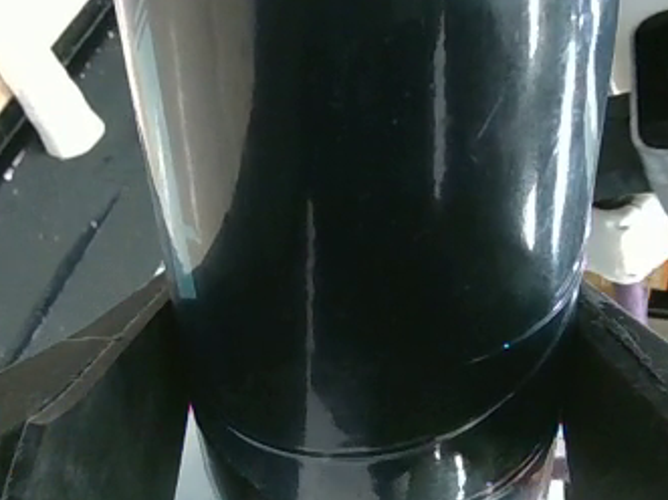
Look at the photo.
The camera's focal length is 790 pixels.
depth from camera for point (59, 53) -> 40.9 cm
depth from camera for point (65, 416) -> 8.7 cm
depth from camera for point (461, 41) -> 7.8 cm
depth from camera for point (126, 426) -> 10.7 cm
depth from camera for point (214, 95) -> 8.6 cm
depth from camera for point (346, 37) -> 7.8 cm
